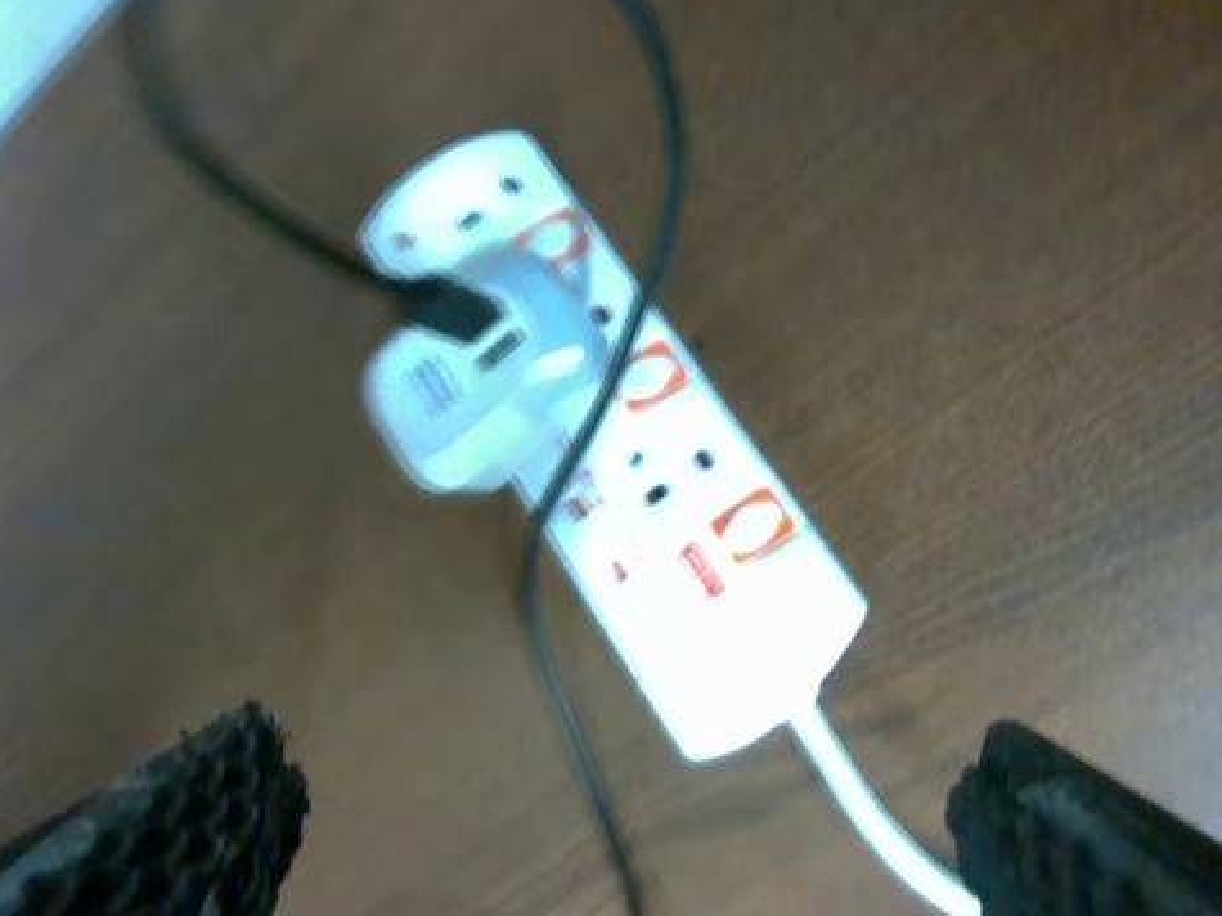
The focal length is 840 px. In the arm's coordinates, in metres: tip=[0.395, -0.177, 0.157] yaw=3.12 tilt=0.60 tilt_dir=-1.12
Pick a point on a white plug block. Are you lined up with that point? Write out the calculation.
White plug block: at (726, 603)
Spot straight below the gripper: (791, 629)
Error right in the image ≈ -0.017 m
Error up in the image ≈ 0.007 m
Image right, in the arm's axes = (cos(yaw), sin(yaw)) = (cos(3.12), sin(3.12)) = (-1.000, 0.022)
Image up, in the arm's axes = (-sin(yaw), cos(yaw)) = (-0.022, -1.000)
Move = error right * image right + error up * image up = -0.017 * (-1.000, 0.022) + 0.007 * (-0.022, -1.000) = (0.017, -0.007) m
Target = tip + move = (0.395, -0.177) + (0.017, -0.007) = (0.412, -0.184) m
Length of the move = sqrt(0.017^2 + (-0.007)^2) = 0.018 m
Lined up (within 0.02 m)? 0.018 < 0.02, so yes
